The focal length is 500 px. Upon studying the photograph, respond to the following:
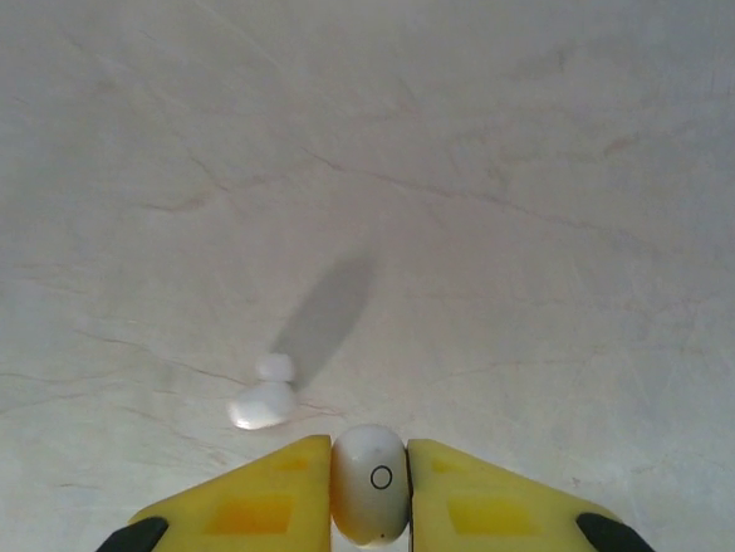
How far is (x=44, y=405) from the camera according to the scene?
185mm

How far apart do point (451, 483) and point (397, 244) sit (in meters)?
0.100

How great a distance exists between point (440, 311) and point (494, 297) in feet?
0.058

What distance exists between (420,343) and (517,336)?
0.102ft

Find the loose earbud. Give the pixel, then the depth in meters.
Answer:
(264, 402), 0.160 meters

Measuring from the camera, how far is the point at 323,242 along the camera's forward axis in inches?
6.56

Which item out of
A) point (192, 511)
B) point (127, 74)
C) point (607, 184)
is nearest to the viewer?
point (192, 511)

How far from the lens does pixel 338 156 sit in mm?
165

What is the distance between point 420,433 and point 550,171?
0.310ft

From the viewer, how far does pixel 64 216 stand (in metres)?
0.180

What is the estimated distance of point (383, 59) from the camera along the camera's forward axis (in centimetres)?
16.1

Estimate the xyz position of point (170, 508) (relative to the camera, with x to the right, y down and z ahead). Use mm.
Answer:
(-27, 31, 65)

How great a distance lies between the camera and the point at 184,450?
0.583 ft

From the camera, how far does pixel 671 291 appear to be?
152 mm

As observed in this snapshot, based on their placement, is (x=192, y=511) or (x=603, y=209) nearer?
(x=192, y=511)

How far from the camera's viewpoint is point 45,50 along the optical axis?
0.585ft

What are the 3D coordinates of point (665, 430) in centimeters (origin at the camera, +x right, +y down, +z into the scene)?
(9.3, 4.8, 15.4)

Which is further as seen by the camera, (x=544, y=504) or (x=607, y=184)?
(x=607, y=184)
